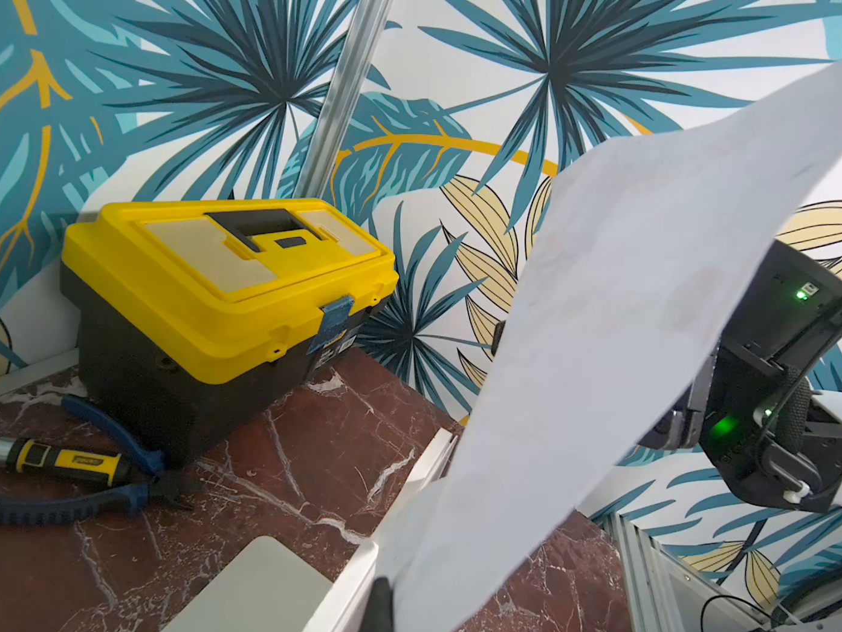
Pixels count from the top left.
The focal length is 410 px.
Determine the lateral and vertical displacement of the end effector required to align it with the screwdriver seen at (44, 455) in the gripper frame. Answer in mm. 277 millimeters left and 120 millimeters down.
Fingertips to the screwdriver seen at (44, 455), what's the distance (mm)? Roughly 360 millimeters.
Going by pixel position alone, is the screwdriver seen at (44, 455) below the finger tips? No.
